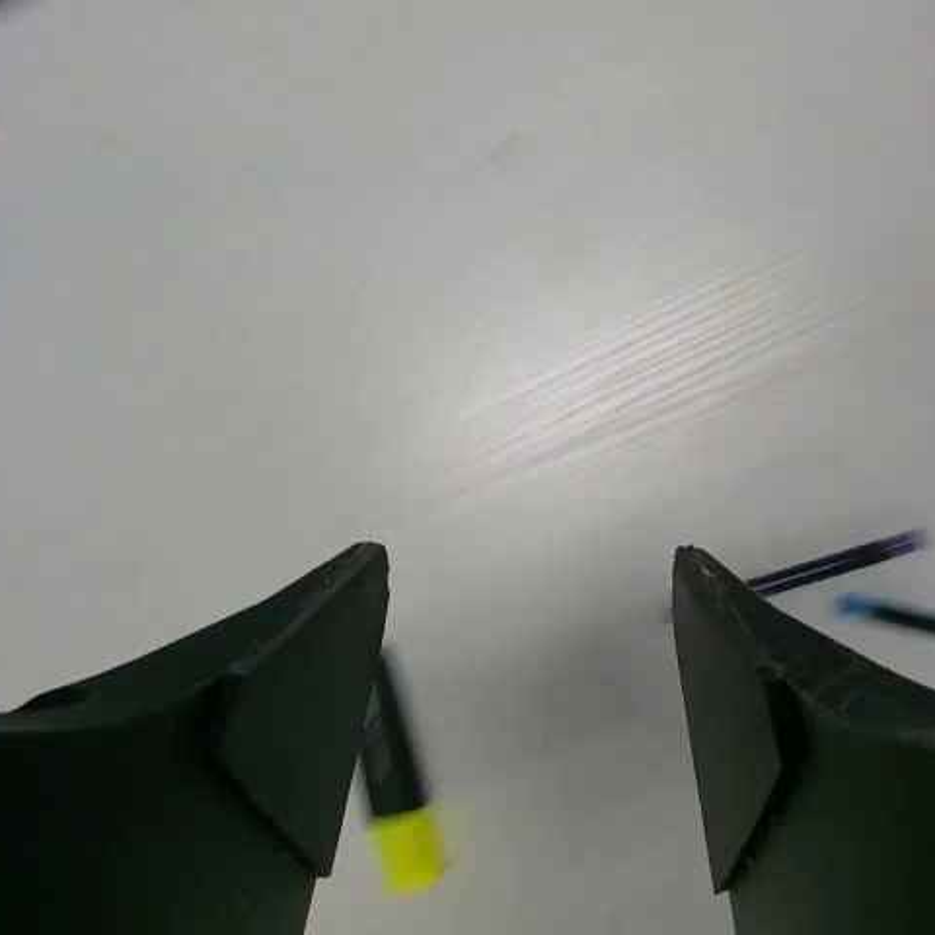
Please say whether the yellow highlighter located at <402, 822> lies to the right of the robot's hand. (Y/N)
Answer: N
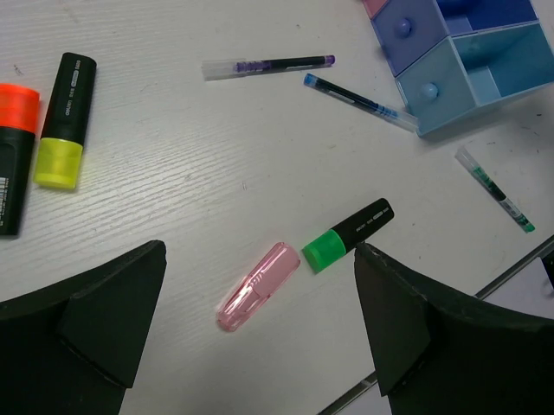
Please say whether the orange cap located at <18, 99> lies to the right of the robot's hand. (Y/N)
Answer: N
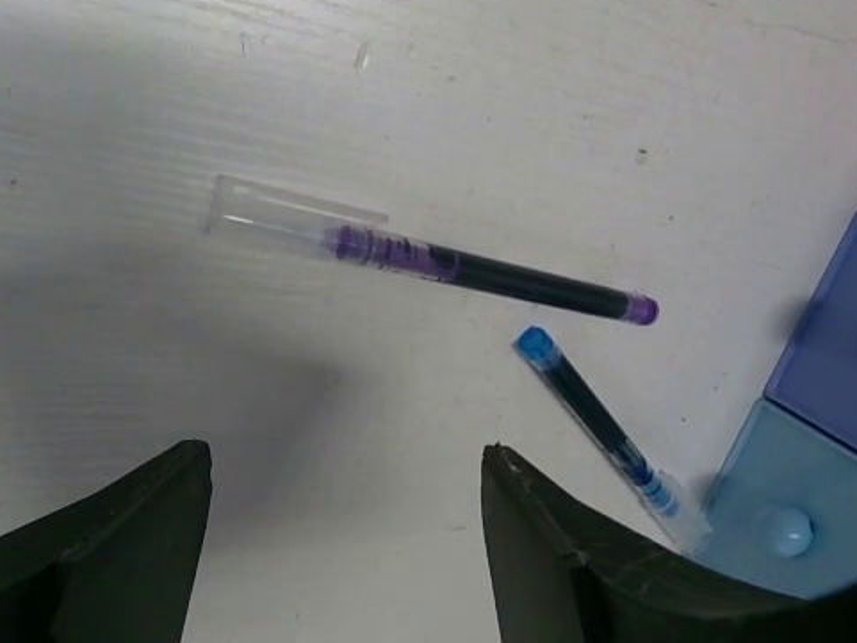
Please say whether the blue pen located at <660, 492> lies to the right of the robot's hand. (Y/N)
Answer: Y
